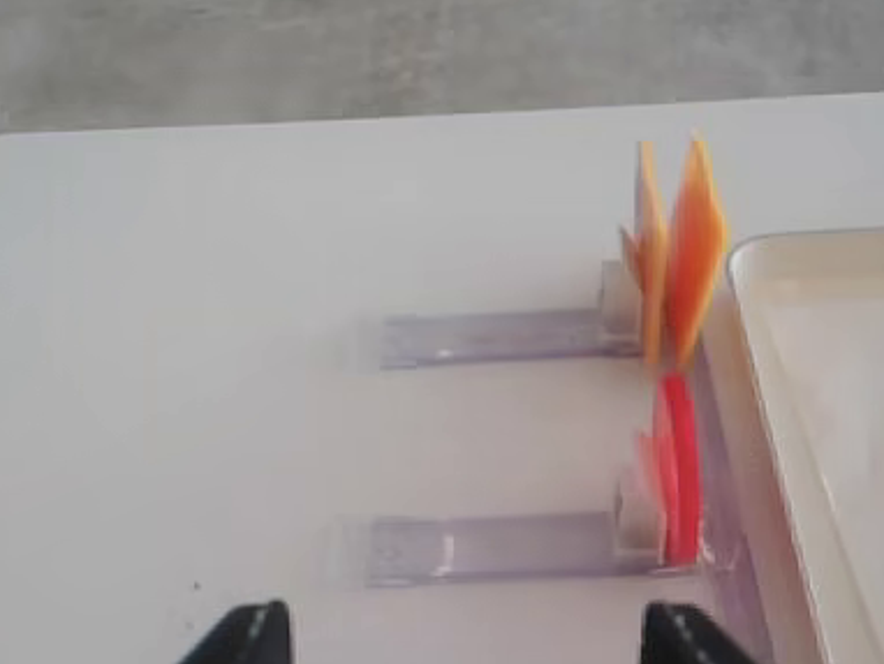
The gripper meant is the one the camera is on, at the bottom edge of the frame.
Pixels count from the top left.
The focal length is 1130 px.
The straight-line distance between the gripper tips and the slice near 697,234 is 0.423 meters.
